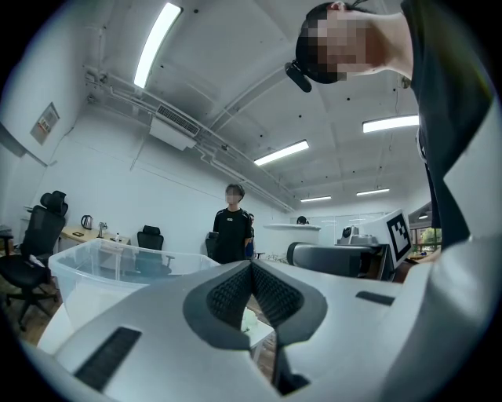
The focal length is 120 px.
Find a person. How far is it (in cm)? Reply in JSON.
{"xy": [233, 228], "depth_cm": 134.7}
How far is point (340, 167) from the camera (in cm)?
354.5
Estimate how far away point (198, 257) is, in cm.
65.5
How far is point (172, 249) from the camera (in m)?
2.112
